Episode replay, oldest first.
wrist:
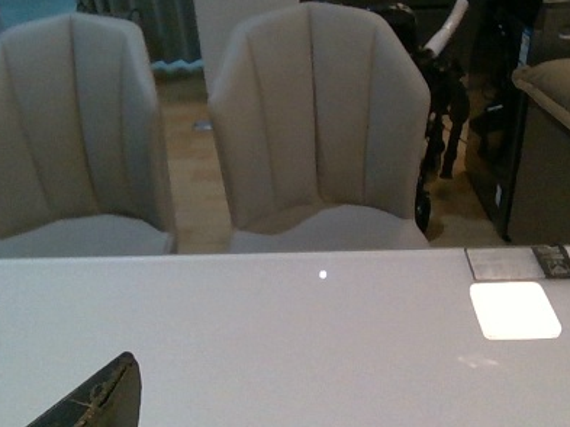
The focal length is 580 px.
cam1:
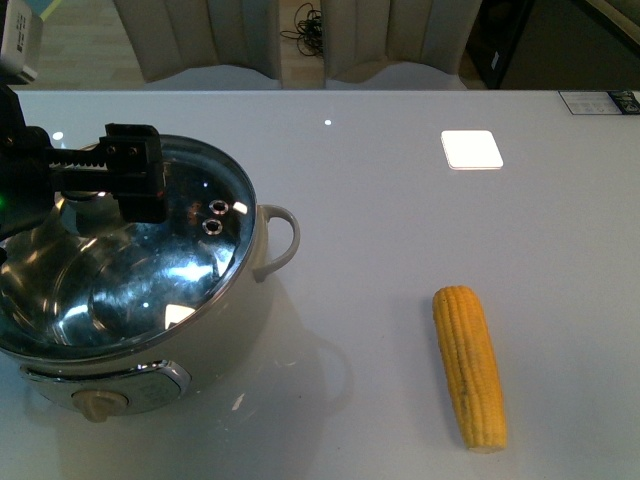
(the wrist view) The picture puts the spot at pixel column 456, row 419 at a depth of fifty-four centimetres.
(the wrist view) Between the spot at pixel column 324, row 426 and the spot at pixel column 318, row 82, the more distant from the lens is the spot at pixel column 318, row 82.
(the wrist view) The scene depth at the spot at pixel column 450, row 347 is sixty-two centimetres.
